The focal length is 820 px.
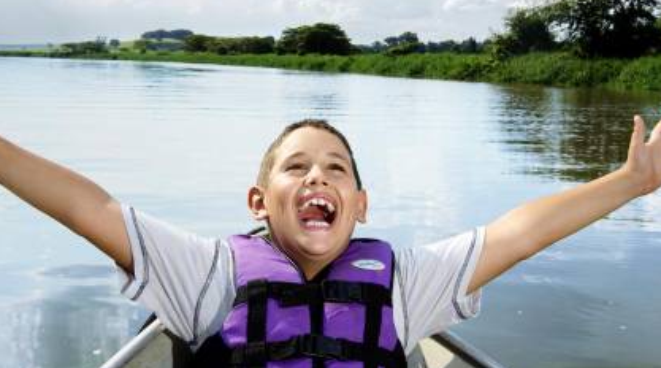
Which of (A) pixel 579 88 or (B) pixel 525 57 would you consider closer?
(A) pixel 579 88

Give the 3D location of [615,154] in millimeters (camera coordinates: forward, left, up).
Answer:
(12913, -4469, 460)

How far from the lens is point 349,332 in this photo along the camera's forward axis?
217 cm

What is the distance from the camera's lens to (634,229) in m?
7.47

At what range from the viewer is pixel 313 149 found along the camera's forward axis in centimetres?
239

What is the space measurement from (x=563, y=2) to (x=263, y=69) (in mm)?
31229

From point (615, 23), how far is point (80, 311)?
39204 mm

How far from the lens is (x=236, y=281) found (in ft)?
7.32

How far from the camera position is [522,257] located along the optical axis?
2454mm

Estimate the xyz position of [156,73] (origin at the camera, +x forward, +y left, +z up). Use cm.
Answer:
(4938, 1053, 665)

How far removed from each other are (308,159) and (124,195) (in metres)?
6.54

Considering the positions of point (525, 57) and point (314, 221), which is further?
point (525, 57)

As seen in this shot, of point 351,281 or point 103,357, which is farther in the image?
point 103,357

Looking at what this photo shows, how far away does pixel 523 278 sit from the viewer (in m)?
5.74

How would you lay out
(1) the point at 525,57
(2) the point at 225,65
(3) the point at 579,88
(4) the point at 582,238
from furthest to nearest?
1. (2) the point at 225,65
2. (1) the point at 525,57
3. (3) the point at 579,88
4. (4) the point at 582,238

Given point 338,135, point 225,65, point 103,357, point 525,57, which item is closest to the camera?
point 338,135

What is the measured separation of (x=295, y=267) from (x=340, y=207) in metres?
0.21

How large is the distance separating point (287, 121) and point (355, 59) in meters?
44.8

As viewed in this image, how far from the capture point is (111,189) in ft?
29.4

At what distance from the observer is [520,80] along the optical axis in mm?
42693

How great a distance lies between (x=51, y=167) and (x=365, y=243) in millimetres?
900

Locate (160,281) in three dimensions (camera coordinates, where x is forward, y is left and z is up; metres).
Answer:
(2.17, 0.45, -0.26)

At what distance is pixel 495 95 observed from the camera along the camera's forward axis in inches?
1184
